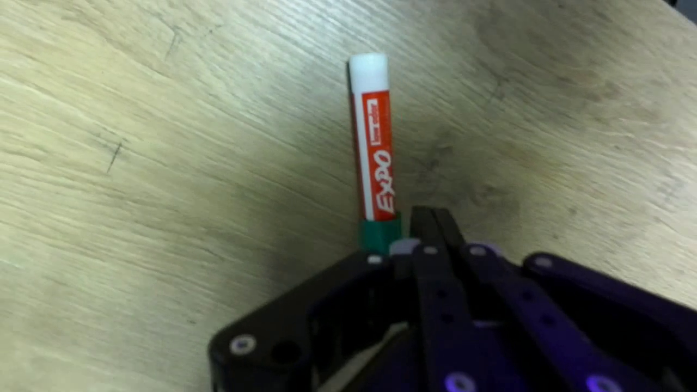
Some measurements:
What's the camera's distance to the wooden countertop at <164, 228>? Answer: 21.0 cm
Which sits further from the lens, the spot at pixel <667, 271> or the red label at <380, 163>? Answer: the spot at pixel <667, 271>
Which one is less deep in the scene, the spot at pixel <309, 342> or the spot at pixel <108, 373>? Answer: the spot at pixel <309, 342>
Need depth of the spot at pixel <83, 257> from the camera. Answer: 21.0 cm
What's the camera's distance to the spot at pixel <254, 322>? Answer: 9.3 cm
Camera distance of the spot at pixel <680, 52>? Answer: 21.2 cm
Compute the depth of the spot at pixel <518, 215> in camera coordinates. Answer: 22.8 cm
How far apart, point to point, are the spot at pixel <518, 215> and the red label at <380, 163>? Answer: 9.2 cm
